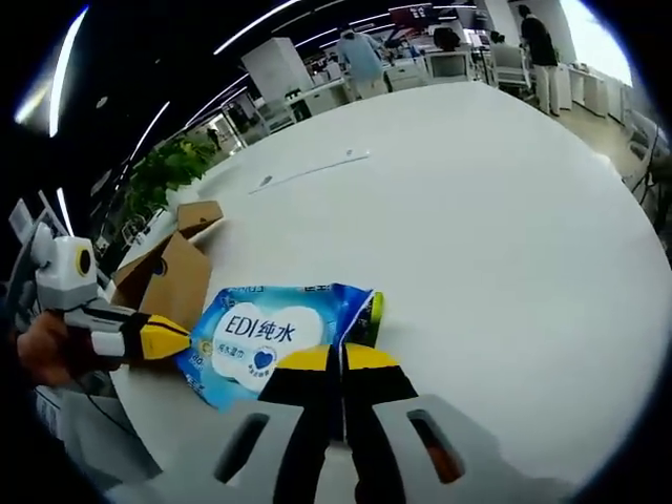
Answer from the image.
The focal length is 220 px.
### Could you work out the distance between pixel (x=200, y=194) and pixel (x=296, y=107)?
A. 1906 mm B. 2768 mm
B

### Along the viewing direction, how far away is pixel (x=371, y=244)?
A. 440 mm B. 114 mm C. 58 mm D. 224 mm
D

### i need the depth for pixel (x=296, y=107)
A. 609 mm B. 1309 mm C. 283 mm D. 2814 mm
D

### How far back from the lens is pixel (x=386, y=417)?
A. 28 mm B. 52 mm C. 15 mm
B

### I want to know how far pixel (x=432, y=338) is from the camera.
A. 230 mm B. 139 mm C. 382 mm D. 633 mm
B

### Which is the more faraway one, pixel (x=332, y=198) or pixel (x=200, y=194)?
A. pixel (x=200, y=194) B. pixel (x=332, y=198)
A

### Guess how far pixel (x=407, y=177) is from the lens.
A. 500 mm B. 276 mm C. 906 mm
B

